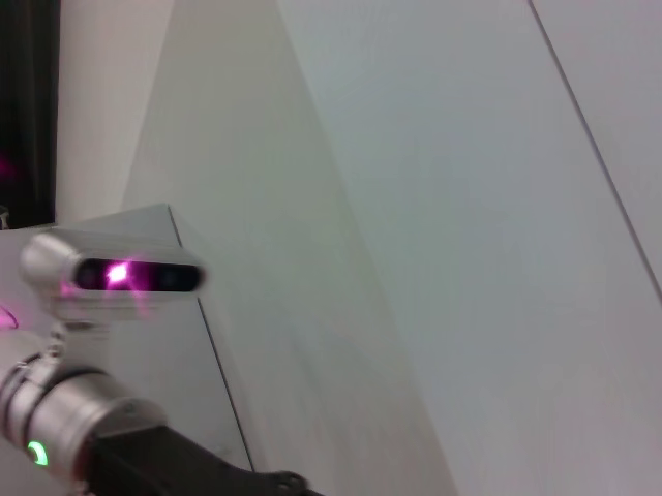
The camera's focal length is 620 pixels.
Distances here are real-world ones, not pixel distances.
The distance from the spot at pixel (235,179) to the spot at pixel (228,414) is 520mm.
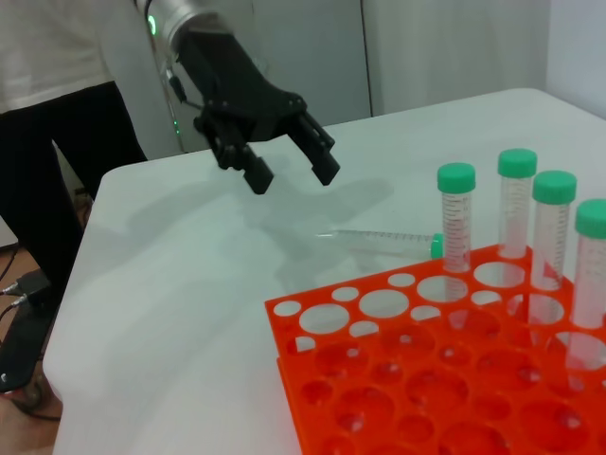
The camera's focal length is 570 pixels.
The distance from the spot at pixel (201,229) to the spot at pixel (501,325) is 333mm.
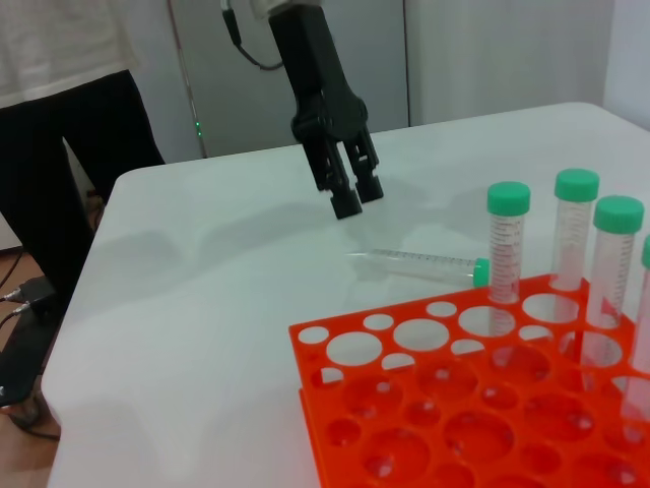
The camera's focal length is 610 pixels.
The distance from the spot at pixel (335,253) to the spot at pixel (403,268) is 63mm.
